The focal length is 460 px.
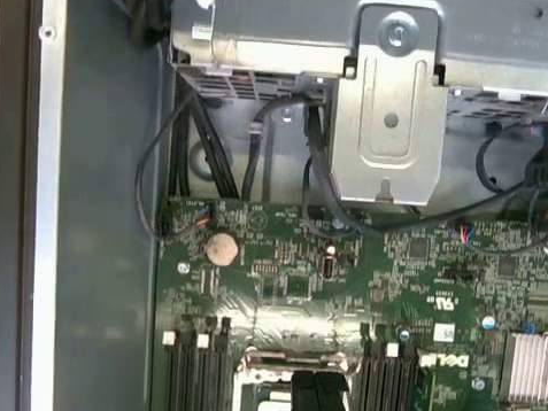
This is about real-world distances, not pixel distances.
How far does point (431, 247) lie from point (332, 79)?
0.450 ft

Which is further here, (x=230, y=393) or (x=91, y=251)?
(x=230, y=393)

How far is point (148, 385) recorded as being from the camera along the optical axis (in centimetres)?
29.3

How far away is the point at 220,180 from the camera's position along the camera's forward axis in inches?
11.64

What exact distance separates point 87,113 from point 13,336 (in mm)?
85

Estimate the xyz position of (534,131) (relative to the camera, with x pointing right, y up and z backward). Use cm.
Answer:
(17.3, 4.9, -29.6)

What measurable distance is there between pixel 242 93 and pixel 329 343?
6.54 inches

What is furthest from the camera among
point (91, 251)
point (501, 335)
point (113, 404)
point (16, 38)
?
point (501, 335)

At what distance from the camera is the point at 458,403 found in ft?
0.96

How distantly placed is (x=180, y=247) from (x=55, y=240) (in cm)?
15.4

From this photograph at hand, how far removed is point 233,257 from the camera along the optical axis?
284mm

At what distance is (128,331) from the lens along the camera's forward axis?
0.25 m

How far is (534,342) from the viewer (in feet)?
0.92

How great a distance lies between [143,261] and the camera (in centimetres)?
26.8

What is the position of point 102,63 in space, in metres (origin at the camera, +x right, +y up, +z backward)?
(-0.070, 0.058, -0.188)

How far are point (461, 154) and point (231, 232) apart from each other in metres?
0.16

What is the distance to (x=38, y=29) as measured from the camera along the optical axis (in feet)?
0.43

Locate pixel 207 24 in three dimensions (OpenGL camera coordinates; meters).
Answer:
(-0.029, 0.078, -0.198)

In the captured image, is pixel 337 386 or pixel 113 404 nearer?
pixel 337 386

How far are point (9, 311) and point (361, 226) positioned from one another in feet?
0.55

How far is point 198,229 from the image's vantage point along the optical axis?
28.9 cm

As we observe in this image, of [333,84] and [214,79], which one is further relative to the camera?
[214,79]

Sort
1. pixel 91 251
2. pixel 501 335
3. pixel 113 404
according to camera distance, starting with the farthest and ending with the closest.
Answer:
pixel 501 335 > pixel 113 404 > pixel 91 251
